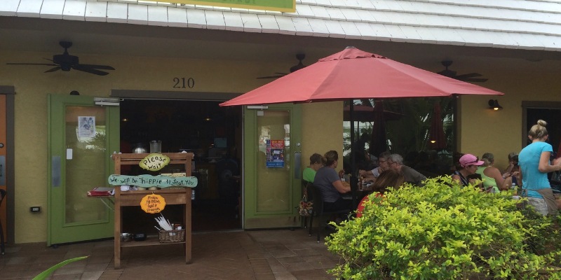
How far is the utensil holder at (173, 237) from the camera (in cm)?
507.0
